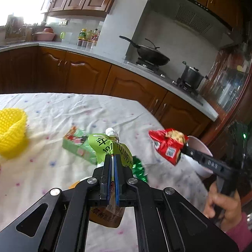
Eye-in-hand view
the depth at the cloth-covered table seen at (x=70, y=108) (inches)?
About 13.3 in from the camera.
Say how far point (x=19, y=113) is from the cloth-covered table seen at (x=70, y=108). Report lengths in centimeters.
Around 16.7 cm, point to point.
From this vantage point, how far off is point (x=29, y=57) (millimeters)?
I'd estimate 765 mm.
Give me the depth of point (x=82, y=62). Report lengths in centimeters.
Close to 83.5 cm.
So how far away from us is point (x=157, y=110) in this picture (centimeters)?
90.2 cm from the camera.
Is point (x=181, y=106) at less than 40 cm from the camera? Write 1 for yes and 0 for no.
0
